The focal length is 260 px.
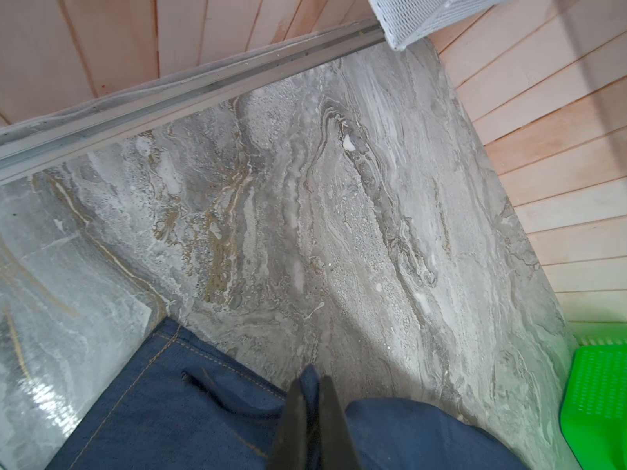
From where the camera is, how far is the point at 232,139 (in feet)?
0.912

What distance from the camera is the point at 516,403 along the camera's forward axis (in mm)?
432

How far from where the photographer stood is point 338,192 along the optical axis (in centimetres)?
33.2

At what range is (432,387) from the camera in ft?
1.148

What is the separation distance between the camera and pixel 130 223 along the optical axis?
0.221 m

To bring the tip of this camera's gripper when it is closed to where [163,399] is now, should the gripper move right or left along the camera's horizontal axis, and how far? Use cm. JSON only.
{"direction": "left", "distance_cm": 11.7}

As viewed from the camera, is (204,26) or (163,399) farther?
(204,26)

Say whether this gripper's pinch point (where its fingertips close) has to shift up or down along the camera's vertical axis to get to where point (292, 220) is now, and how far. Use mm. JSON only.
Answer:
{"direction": "up", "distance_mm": 68}

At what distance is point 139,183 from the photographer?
230 millimetres

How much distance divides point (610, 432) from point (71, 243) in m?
0.742

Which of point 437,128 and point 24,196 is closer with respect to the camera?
point 24,196

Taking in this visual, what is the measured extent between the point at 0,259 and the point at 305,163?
10.50 inches

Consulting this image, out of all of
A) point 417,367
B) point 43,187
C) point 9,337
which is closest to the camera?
point 9,337

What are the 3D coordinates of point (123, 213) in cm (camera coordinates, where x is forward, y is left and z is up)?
(22.0, 16.0, 1.7)

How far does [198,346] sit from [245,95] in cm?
24.6

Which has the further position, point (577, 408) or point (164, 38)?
point (577, 408)

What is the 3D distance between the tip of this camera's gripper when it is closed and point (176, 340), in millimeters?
173

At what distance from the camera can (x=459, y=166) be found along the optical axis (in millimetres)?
467

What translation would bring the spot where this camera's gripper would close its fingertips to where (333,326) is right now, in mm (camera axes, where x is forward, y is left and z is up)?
(203, -24, -43)

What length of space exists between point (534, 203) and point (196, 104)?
0.617 metres

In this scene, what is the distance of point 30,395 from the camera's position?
0.576 ft

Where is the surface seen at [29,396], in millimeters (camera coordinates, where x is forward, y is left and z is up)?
(175, 196, -104)

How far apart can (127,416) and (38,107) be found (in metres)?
0.260

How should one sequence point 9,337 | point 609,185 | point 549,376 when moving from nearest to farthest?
point 9,337 < point 609,185 < point 549,376

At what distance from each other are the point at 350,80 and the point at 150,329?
1.214ft

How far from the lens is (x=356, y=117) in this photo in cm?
37.0

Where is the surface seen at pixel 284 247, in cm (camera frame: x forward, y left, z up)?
(28.4, 3.2, -1.4)
